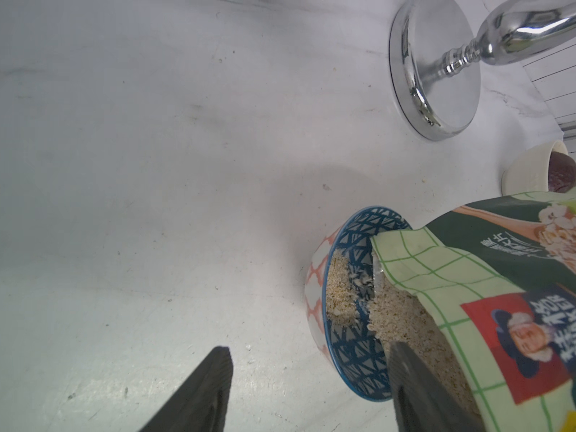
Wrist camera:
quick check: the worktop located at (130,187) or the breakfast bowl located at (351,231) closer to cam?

worktop

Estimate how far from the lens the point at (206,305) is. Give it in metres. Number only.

0.16

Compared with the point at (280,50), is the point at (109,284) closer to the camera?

Yes.

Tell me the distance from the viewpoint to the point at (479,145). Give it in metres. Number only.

0.34

